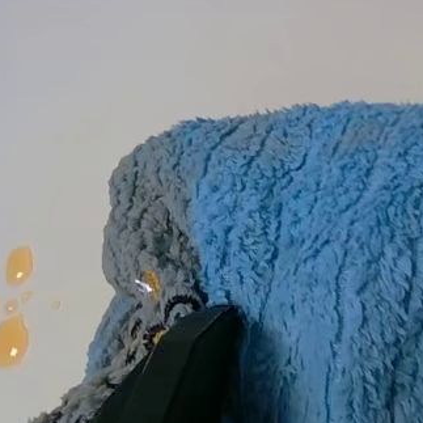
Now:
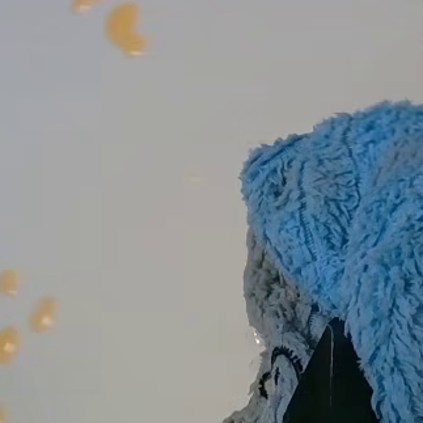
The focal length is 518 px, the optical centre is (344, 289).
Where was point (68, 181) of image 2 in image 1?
out of view
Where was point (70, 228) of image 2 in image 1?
out of view
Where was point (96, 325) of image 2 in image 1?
out of view
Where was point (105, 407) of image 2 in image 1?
out of view
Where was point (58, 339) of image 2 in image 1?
out of view
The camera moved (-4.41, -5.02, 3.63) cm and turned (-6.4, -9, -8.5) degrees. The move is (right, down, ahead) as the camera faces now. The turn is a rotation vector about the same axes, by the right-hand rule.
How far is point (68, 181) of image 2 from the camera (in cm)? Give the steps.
Match in image 1: out of view, so can't triangulate
Depth: about 21.2 cm
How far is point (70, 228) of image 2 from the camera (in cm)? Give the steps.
Match in image 1: out of view, so can't triangulate
Depth: about 20.6 cm
